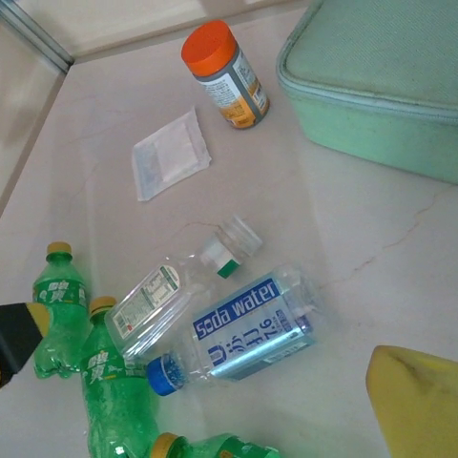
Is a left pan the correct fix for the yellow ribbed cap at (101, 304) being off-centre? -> Yes
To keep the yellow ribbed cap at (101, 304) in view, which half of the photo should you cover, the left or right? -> Right
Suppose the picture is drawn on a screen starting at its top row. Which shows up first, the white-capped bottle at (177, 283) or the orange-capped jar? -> The orange-capped jar
